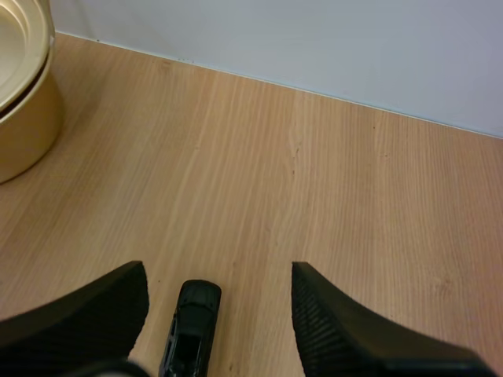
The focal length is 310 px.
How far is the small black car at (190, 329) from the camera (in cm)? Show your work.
Actual span ≈ 2.7 cm
Edges: (171, 326), (214, 334)
Span in the image = √((214 - 171)² + (334 - 326)²) = 44 px
Distance from the camera = focal length · actual span / span in the image = 310 · 2.7 / 44 = 19.0 cm
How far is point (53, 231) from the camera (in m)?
0.22
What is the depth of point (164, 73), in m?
0.29
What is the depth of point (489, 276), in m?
0.24
